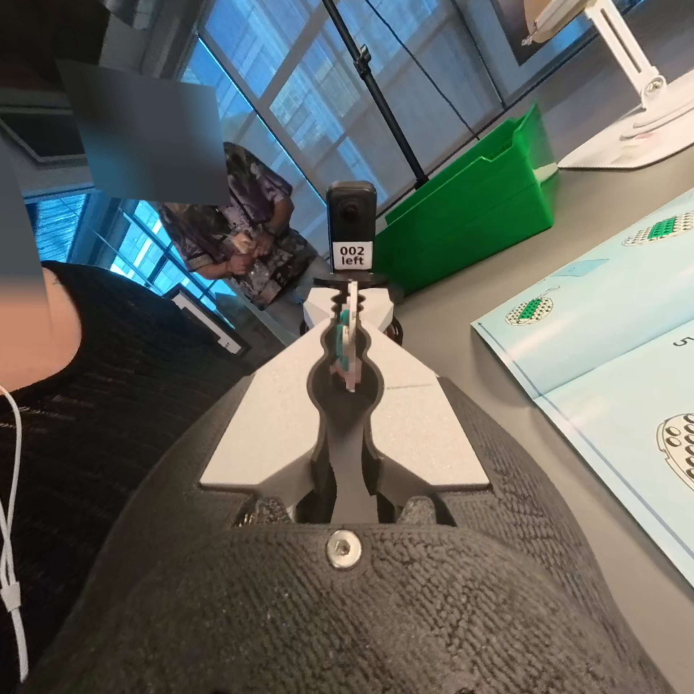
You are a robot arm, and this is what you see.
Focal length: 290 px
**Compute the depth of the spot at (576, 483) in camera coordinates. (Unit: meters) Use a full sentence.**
The z-distance from the camera to the spot at (576, 483) is 0.120 meters.

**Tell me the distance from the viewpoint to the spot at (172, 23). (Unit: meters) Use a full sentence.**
From the viewpoint of this photo, the spot at (172, 23) is 2.250 meters away.

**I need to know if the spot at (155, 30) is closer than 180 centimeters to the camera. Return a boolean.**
False

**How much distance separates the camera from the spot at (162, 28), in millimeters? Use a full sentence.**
Along the camera's viewing axis, the spot at (162, 28) is 2275 millimeters out.

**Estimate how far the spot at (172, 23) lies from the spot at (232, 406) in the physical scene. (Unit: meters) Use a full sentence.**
From the spot at (232, 406) to the spot at (172, 23) it is 3.573 meters.

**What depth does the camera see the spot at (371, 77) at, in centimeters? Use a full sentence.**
Seen from the camera, the spot at (371, 77) lies at a depth of 69.9 centimeters.

